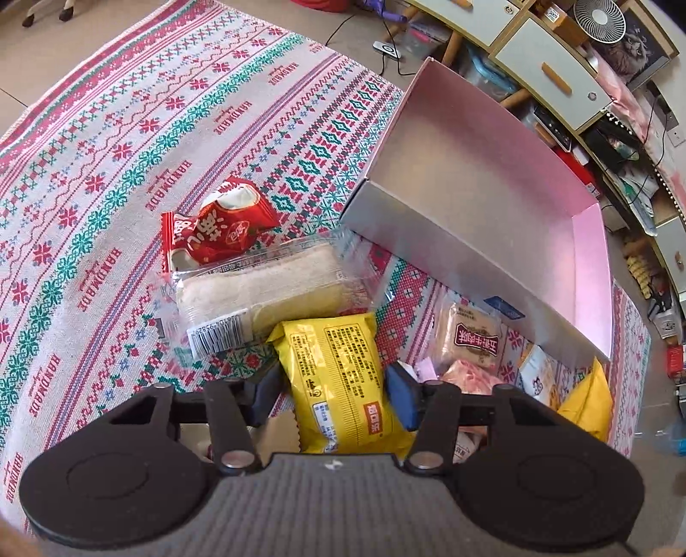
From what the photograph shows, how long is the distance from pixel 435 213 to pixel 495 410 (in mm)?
176

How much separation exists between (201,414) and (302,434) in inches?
2.35

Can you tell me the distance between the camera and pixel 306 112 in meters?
0.217

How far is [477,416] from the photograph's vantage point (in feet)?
0.295

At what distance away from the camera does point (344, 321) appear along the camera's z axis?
15.5 cm

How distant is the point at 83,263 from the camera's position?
0.140m

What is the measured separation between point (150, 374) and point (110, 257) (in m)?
0.070

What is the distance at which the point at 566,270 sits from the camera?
26.9cm

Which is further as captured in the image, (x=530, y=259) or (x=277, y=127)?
(x=530, y=259)

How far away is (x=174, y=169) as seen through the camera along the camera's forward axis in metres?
0.172

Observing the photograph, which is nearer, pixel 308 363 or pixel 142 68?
pixel 308 363

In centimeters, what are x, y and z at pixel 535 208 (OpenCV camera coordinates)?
(21.2, -9.0, 27.9)

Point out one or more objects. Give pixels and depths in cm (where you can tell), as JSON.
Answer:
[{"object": "yellow snack packet", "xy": [338, 381], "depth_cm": 13.5}, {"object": "clear-wrapped cake", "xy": [269, 291]}, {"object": "fan", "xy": [600, 16]}, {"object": "red packet", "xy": [214, 225], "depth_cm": 14.0}]

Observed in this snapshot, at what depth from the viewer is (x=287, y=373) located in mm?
140

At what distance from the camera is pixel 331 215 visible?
0.653ft

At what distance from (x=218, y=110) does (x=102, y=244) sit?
12.4 centimetres

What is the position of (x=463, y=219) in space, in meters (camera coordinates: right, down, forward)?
(0.103, -0.059, 0.235)

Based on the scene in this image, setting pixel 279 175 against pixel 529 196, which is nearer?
pixel 279 175
